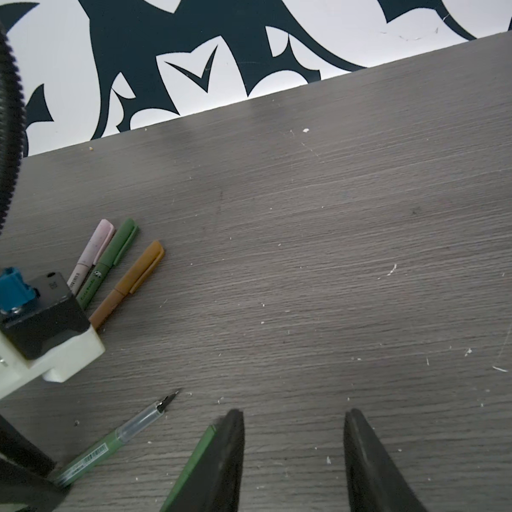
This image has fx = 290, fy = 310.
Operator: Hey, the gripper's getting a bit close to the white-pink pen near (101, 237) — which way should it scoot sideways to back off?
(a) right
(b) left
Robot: (a) right
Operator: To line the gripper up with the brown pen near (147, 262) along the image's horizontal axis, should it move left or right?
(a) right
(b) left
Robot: (b) left
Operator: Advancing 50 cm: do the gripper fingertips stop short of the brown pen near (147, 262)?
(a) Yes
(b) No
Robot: (b) No
